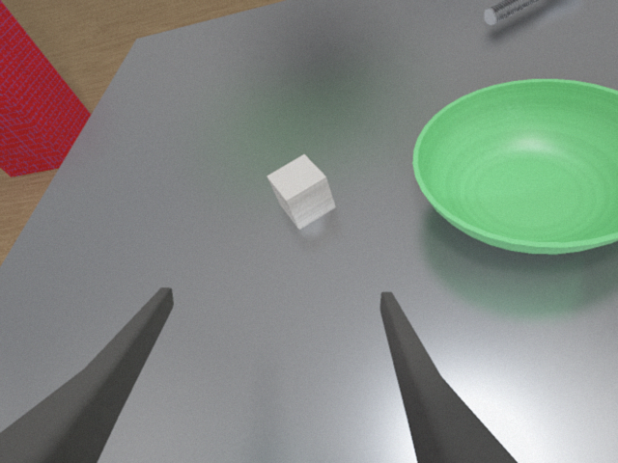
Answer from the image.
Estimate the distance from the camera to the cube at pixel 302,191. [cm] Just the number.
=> 28.9
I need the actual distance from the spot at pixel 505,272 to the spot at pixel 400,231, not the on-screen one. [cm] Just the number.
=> 7.1
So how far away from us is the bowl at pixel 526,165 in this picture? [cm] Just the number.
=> 28.9
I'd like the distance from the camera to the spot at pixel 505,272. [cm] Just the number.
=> 24.9
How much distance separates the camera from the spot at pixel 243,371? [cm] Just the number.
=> 25.3
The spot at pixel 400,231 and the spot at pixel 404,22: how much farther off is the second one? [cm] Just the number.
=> 16.9
